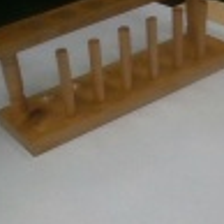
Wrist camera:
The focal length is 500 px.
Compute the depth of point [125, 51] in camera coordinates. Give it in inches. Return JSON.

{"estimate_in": 17.3}

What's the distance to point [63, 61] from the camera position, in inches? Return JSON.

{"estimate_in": 15.9}

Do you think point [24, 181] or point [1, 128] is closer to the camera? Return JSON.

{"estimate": "point [24, 181]"}

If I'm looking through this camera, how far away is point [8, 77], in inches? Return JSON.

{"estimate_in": 16.6}

